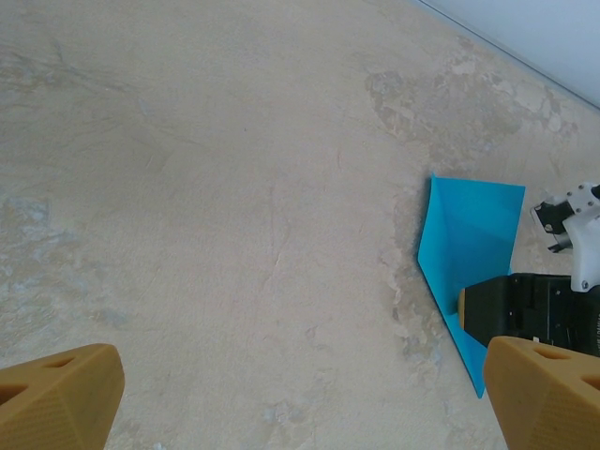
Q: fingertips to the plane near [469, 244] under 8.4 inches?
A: no
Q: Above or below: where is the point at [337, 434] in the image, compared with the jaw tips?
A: below
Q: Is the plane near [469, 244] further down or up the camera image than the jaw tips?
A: up
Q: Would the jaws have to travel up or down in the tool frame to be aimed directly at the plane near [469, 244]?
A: down
